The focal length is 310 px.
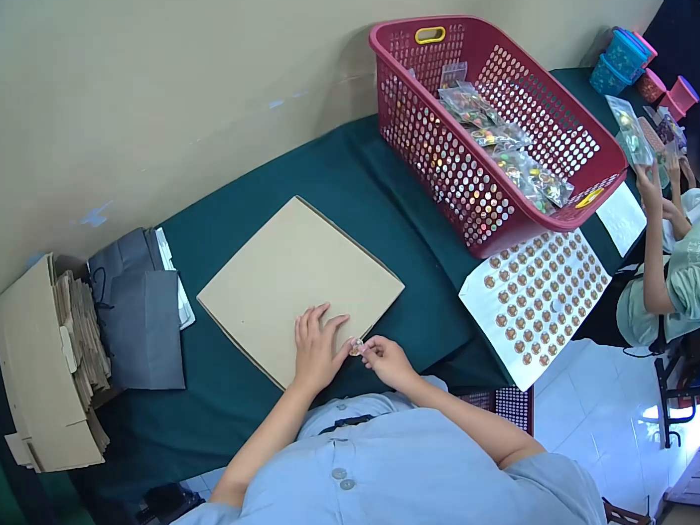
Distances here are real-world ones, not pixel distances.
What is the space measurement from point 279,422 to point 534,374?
1.874 ft

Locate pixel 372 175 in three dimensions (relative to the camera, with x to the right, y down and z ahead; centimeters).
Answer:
(5.8, -21.9, 74.7)

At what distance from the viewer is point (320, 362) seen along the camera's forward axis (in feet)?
1.67

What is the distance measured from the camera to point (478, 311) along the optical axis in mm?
641

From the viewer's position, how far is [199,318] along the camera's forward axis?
0.65 m

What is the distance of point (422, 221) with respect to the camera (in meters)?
0.71

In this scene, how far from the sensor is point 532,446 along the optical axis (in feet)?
1.11

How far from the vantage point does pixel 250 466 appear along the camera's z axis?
13.92 inches

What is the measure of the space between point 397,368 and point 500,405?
115.0 cm

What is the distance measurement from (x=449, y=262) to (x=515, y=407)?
0.99m

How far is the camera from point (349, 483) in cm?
22.8

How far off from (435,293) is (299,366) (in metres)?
0.34

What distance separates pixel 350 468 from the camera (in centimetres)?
25.0

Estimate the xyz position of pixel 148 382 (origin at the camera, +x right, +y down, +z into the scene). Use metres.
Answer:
(-0.475, 0.287, 0.569)

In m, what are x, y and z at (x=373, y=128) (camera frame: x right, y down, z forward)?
(0.069, -0.380, 0.806)

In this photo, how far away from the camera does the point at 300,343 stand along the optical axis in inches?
20.99

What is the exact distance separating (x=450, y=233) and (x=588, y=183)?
396 mm

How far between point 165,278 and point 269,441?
1.619ft
